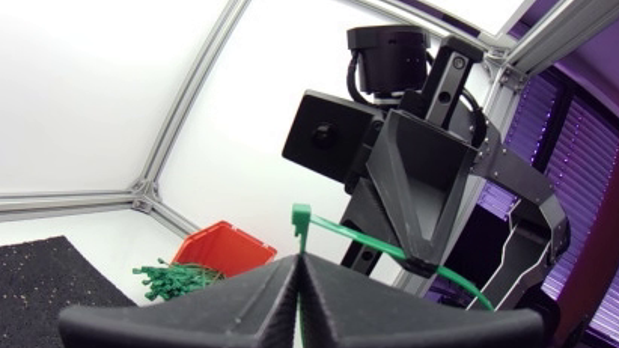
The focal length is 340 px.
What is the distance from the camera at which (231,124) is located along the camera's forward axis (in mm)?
863

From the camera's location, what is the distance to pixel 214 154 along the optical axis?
870 millimetres

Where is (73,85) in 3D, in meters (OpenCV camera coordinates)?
(-0.446, -0.168, 0.519)

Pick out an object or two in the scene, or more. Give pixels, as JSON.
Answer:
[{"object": "cable tie", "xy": [300, 225]}]

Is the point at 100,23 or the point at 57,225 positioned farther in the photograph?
the point at 57,225

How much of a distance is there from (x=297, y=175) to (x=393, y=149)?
2.265ft

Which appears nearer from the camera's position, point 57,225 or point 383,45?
point 383,45

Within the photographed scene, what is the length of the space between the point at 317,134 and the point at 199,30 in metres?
0.761

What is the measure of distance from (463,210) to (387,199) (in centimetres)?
68.3

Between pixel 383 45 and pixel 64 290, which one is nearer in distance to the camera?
pixel 383 45

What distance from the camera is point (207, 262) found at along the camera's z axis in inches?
27.79

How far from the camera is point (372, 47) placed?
0.800ft

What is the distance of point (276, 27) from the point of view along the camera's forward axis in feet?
2.769

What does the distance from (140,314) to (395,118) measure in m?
0.139

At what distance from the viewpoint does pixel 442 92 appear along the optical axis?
0.537 ft

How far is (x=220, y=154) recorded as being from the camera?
2.844 ft

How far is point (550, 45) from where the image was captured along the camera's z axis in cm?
51.8

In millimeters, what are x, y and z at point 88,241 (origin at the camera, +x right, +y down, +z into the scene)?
(-433, 135, 561)
